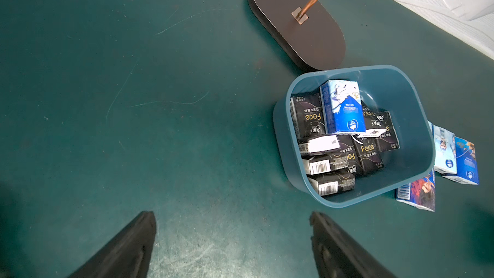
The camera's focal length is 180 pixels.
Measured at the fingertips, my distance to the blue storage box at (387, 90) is 0.352 meters.
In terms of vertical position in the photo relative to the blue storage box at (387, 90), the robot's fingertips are further down.
